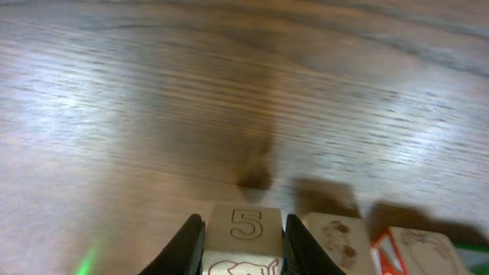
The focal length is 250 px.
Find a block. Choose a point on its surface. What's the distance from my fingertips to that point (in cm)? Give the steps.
Where the fingertips would meet: pixel (241, 227), depth ≈ 9.5 cm
Block: pixel (243, 232), depth ≈ 8.7 cm
Forward = object depth - fingertip depth = 8.7 - 9.5 = -0.8 cm
Right of the fingertips ≈ 0.1 cm
Down from the fingertips ≈ -0.1 cm
Distance = √(forward² + right² + down²) = √((-0.8)² + 0.1² + (-0.1)²) = 0.8 cm
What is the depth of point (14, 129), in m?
0.11
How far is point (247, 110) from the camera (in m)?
0.09
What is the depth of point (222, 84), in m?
0.09
